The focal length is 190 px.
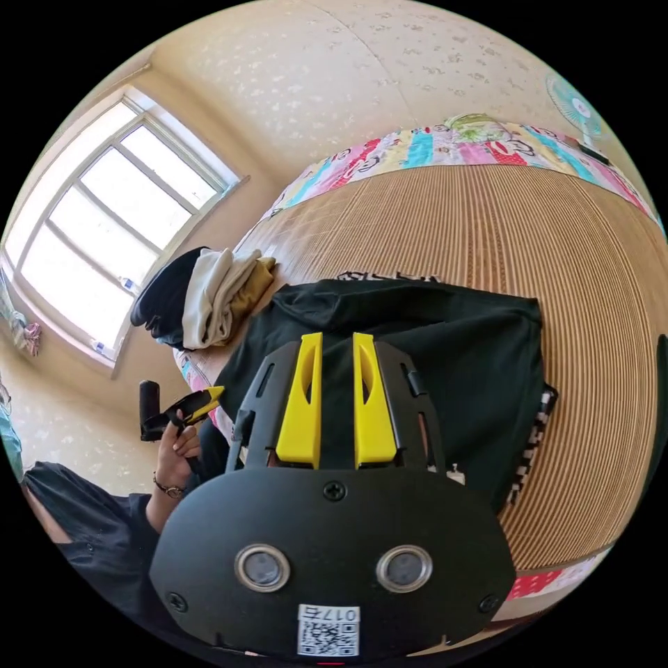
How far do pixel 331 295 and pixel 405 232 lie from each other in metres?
0.23

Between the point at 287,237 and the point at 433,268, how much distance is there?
58.5 cm

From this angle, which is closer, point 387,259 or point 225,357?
point 387,259

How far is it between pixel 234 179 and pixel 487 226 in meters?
2.01

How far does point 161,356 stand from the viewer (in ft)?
3.98

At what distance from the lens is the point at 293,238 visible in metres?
0.64

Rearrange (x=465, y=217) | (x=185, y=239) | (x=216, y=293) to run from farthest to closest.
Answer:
(x=185, y=239) → (x=216, y=293) → (x=465, y=217)

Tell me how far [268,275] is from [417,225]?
1.408 ft

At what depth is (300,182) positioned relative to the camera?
1.11m

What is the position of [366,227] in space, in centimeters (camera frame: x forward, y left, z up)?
(44.6, -8.6, 29.0)

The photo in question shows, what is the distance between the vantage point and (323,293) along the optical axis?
0.35 meters

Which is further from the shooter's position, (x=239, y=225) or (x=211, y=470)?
(x=239, y=225)

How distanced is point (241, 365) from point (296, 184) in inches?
56.20

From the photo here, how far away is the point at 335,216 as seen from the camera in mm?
566

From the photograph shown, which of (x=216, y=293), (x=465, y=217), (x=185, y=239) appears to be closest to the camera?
(x=465, y=217)

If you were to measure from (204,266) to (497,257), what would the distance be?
0.77 meters

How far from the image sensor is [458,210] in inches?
12.69

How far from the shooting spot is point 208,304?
17.20 inches

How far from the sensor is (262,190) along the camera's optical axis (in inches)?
56.28

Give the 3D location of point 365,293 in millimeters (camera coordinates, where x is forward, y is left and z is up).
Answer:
(257, -45, 64)

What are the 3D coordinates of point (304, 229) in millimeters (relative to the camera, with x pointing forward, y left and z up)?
(629, 103, 399)

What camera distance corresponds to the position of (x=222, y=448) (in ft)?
1.34

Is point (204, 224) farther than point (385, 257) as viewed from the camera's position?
Yes
